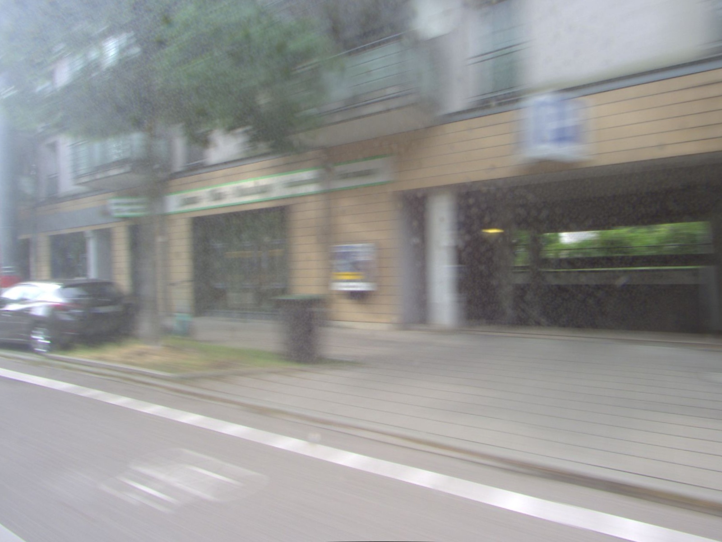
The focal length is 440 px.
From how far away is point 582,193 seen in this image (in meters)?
12.1

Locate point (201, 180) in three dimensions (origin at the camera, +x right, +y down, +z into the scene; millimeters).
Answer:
(-4738, -2593, 13489)

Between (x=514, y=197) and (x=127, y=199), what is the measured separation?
12288mm

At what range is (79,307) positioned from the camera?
891cm

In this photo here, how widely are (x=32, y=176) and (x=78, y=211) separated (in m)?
5.76

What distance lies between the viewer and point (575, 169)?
7715mm

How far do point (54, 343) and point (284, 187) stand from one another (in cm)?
591

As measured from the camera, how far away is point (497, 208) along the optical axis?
1614cm

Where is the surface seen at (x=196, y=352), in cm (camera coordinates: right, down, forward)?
(-279, 134, 765)

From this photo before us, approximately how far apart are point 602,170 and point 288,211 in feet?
25.2

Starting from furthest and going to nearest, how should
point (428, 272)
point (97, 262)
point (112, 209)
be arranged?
point (97, 262) > point (112, 209) > point (428, 272)

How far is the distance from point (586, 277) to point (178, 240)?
16616 millimetres

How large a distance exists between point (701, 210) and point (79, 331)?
673 inches

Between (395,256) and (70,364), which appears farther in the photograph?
(395,256)

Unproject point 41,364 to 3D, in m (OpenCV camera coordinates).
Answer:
(-5.65, 1.58, 8.06)

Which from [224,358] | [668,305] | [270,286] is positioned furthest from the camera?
[668,305]

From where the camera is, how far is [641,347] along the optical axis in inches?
285

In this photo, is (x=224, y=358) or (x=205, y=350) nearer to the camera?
(x=224, y=358)

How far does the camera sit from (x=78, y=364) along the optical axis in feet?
25.3

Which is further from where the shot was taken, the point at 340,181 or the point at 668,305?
the point at 668,305

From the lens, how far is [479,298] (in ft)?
47.3

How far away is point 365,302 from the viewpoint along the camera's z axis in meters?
10.2

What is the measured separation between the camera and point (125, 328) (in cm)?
958
